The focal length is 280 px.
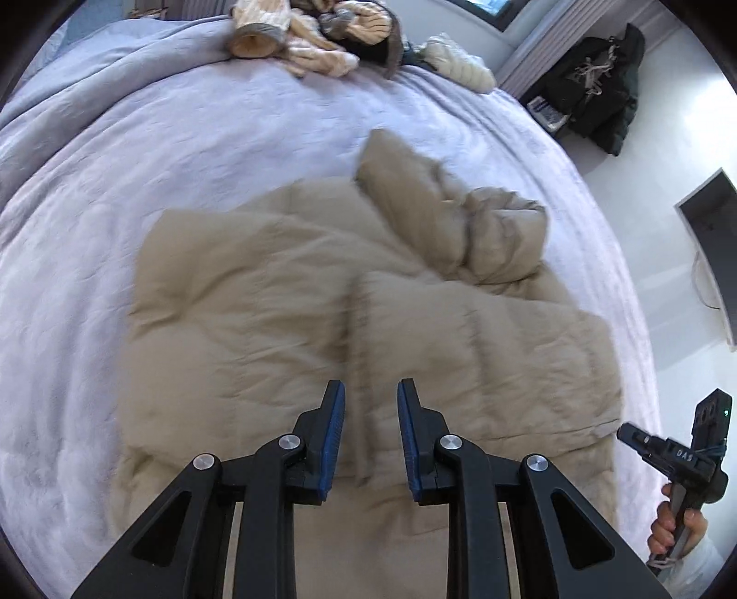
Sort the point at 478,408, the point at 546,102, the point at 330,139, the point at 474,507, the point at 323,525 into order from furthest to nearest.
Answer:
1. the point at 546,102
2. the point at 330,139
3. the point at 478,408
4. the point at 323,525
5. the point at 474,507

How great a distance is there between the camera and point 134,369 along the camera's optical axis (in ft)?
0.410

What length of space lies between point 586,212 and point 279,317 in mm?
851

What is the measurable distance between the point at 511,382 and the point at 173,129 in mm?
467

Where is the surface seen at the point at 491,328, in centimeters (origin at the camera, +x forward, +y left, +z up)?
(21.2, -9.6, -1.2)

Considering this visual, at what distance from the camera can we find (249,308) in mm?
162

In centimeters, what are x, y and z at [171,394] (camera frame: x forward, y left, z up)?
(12.8, 11.3, -4.6)

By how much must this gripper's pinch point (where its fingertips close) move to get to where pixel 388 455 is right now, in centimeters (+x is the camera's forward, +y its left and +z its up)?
(1.7, -1.1, -4.6)

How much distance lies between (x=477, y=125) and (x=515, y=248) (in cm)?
46.7

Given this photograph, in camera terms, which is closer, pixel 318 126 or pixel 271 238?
pixel 271 238

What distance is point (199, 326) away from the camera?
151 millimetres

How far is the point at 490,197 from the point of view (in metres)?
0.312

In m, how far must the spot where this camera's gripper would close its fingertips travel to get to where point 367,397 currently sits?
0.032

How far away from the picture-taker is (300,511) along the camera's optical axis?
0.139m

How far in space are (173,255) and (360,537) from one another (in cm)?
21.8

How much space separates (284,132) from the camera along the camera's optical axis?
294 millimetres

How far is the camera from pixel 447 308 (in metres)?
0.201

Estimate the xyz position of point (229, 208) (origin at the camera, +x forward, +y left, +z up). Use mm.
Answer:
(227, 129, 96)

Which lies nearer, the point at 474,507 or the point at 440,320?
the point at 474,507

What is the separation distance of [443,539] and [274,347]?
181mm

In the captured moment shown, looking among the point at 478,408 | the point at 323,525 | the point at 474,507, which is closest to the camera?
the point at 474,507

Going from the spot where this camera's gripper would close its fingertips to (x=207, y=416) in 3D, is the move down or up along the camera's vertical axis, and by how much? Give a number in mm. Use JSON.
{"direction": "down", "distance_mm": 23}

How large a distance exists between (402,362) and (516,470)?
108 millimetres

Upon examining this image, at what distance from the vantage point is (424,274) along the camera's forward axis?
0.729 ft

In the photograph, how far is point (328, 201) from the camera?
206 millimetres

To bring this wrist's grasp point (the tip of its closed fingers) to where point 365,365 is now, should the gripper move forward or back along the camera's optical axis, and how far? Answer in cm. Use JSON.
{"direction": "forward", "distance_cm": 3.5}

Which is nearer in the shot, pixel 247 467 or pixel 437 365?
pixel 247 467
